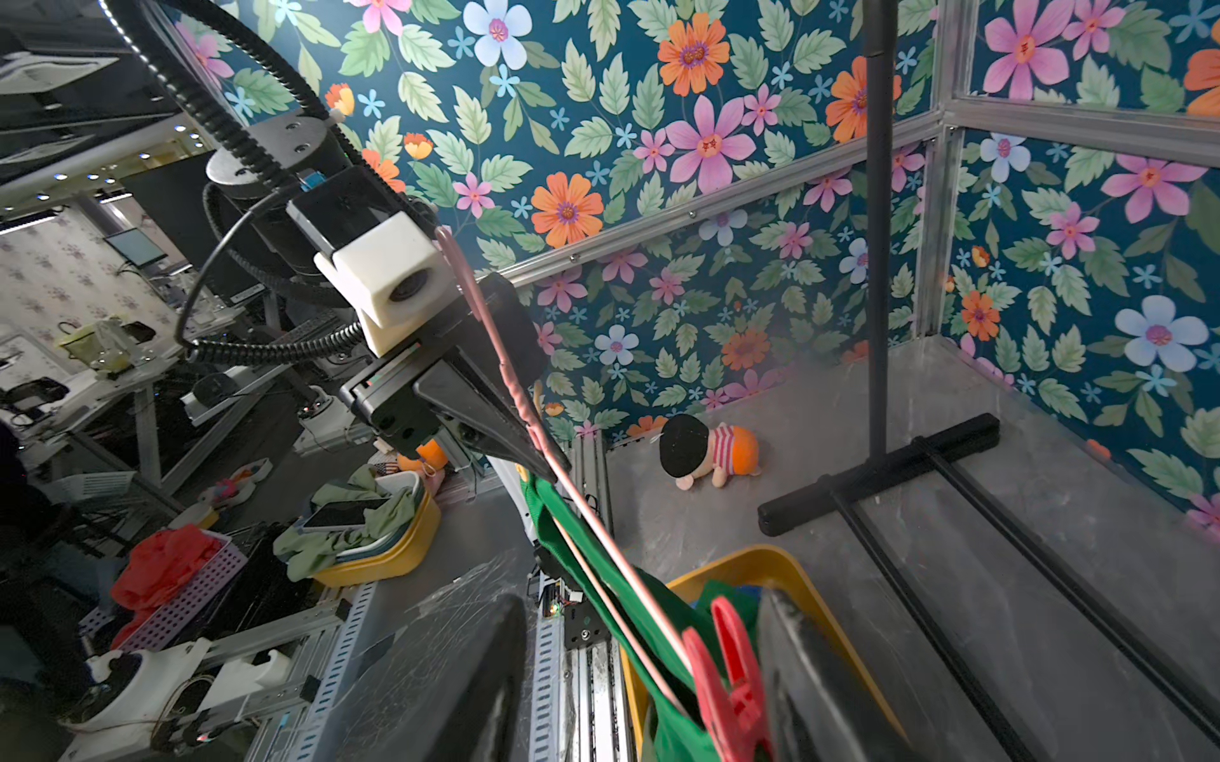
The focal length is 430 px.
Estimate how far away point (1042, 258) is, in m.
0.619
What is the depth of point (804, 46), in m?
0.631
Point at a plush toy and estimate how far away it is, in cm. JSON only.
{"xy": [701, 451], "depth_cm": 75.6}
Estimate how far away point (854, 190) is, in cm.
76.3
